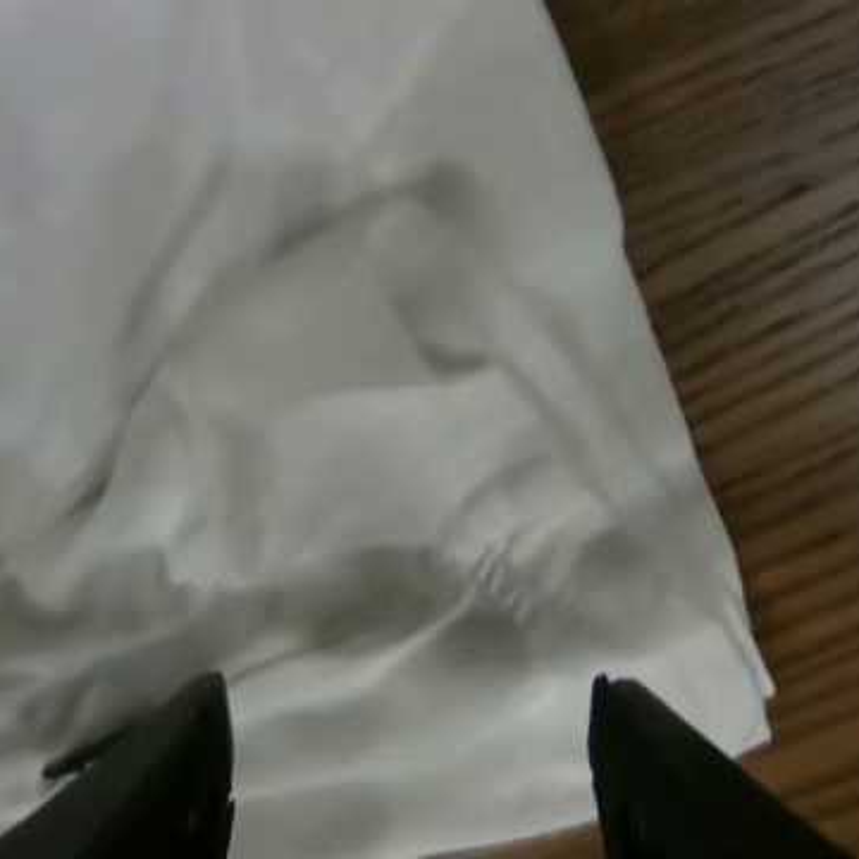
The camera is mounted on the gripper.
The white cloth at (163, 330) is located 0.059 m from the end effector's fingertips.
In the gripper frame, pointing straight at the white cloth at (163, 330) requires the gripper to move up.
